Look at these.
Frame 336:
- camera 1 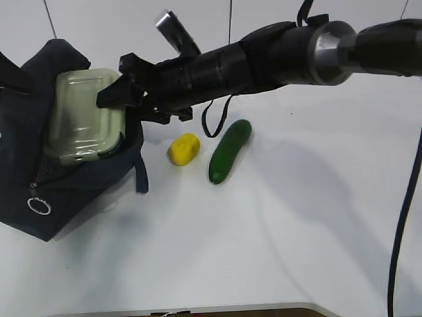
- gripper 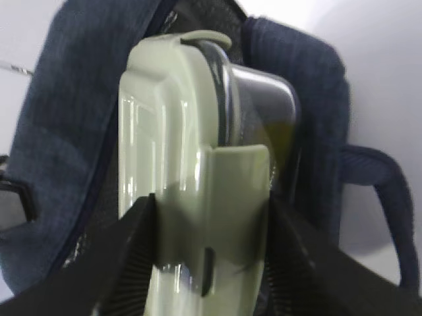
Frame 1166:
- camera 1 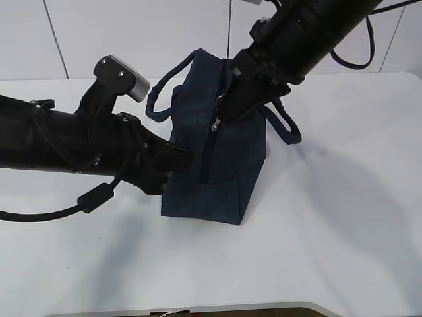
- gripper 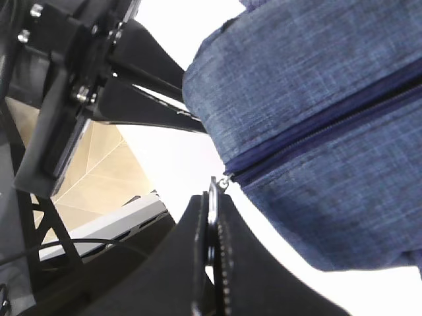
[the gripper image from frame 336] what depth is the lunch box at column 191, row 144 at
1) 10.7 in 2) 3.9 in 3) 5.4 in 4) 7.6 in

2) 3.9 in

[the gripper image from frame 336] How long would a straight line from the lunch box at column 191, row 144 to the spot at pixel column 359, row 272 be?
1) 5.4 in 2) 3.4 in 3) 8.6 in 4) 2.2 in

4) 2.2 in

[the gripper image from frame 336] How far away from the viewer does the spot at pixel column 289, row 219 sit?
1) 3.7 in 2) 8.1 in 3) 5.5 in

1) 3.7 in

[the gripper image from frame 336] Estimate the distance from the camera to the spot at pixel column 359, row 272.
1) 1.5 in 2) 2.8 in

2) 2.8 in

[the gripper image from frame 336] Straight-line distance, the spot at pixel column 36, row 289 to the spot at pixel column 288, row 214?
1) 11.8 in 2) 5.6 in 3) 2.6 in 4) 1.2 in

3) 2.6 in

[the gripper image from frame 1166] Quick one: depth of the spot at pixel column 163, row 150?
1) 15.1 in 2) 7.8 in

1) 15.1 in

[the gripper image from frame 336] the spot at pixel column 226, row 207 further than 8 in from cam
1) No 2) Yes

1) No

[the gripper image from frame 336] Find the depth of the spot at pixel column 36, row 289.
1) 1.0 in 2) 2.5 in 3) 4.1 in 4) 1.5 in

2) 2.5 in

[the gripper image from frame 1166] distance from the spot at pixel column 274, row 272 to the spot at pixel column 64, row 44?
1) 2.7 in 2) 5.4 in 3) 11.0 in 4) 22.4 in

2) 5.4 in

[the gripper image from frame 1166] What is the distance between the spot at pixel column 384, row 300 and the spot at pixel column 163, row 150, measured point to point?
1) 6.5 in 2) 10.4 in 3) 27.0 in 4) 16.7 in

2) 10.4 in

